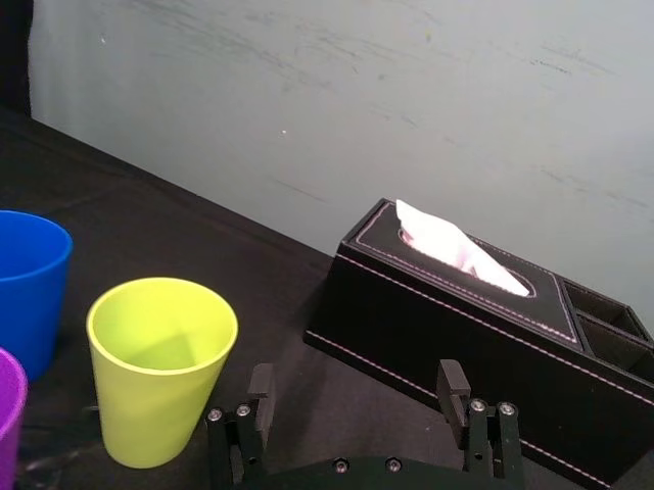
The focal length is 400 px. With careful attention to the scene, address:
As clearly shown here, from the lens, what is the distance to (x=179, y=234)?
1.309 ft

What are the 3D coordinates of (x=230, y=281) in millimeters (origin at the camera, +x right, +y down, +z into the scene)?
(-90, 27, 360)

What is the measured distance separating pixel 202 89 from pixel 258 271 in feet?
1.573

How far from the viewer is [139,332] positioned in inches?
8.24

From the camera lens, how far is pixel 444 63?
0.573 metres

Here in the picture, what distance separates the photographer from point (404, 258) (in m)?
0.285

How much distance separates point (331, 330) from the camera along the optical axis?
30.9 cm

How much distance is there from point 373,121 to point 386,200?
11.69 inches

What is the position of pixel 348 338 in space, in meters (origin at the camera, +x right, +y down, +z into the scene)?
(0.014, 0.066, 0.306)

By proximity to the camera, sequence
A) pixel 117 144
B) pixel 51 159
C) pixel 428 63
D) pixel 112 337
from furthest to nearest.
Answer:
pixel 117 144, pixel 428 63, pixel 51 159, pixel 112 337

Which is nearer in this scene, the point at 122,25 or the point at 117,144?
the point at 122,25

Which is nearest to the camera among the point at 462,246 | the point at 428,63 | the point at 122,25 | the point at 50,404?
the point at 50,404

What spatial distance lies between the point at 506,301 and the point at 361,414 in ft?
0.418

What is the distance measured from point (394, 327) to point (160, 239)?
0.237m

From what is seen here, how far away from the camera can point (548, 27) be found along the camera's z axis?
0.516 metres

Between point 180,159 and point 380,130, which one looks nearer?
point 380,130

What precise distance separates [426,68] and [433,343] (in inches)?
17.83

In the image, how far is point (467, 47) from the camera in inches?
21.87

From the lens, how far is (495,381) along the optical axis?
275 millimetres

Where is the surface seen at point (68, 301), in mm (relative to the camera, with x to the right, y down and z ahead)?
(-185, 36, 282)

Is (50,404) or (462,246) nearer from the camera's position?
(50,404)

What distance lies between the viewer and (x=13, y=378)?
0.465 feet

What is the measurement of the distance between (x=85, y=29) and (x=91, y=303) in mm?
717
